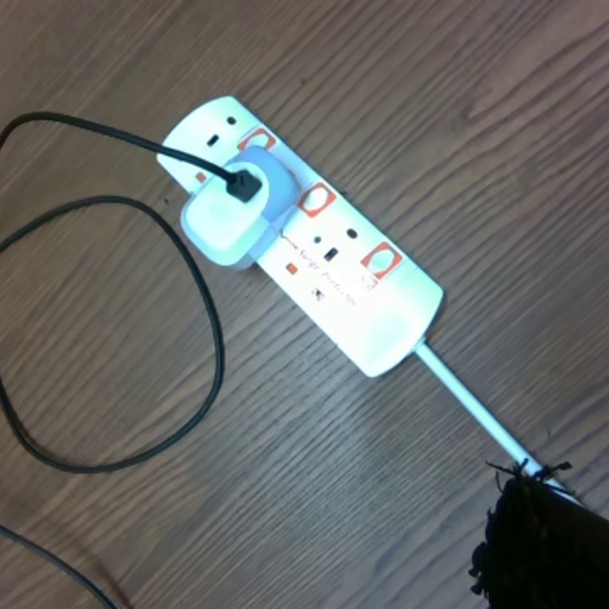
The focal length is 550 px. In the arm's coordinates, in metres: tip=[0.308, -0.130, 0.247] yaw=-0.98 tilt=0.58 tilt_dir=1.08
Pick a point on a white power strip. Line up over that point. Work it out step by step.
White power strip: at (332, 261)
Going straight down, the gripper lands at: (356, 388)
Error right in the image ≈ -0.011 m
Error up in the image ≈ 0.076 m
Image right, in the arm's axes = (cos(yaw), sin(yaw)) = (cos(-0.98), sin(-0.98)) = (0.557, -0.830)
Image up, in the arm's axes = (-sin(yaw), cos(yaw)) = (0.830, 0.557)
Move = error right × image right + error up × image up = -0.011 × (0.557, -0.830) + 0.076 × (0.830, 0.557) = (0.057, 0.051) m
Goal = tip + move = (0.308, -0.130) + (0.057, 0.051) = (0.365, -0.079) m
Distance to move = √(0.057² + 0.051²) = 0.076 m
Lined up before the move (within 0.02 m)? 0.076 ≥ 0.02, so no
